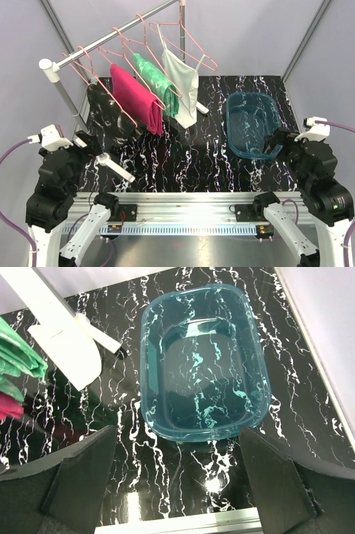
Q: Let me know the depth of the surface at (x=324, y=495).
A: Roughly 2.4 inches.
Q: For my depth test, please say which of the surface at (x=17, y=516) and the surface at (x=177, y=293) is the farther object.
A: The surface at (x=177, y=293).
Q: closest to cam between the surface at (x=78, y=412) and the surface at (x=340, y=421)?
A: The surface at (x=340, y=421).
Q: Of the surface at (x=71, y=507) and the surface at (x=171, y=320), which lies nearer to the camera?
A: The surface at (x=71, y=507).
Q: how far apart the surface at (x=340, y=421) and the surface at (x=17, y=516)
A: Roughly 20.7 inches.
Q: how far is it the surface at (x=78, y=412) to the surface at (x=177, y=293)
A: Roughly 15.4 inches.
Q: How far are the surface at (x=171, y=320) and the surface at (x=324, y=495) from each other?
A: Roughly 23.4 inches.
